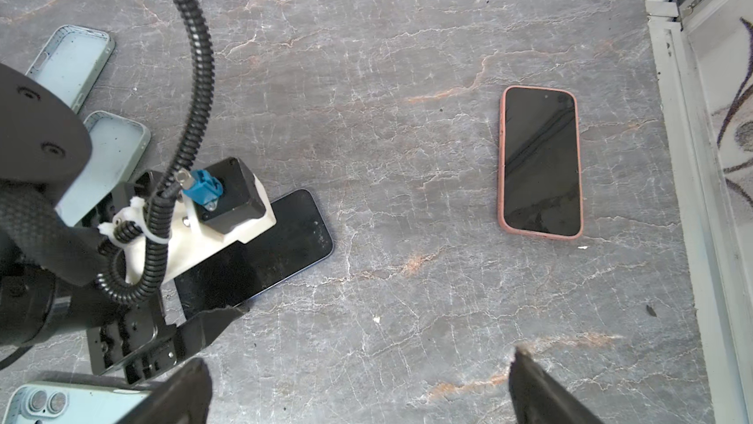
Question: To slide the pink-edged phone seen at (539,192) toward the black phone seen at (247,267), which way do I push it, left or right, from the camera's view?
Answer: left

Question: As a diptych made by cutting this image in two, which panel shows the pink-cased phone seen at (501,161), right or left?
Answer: right

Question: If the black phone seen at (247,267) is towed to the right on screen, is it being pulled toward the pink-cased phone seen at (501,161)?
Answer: yes

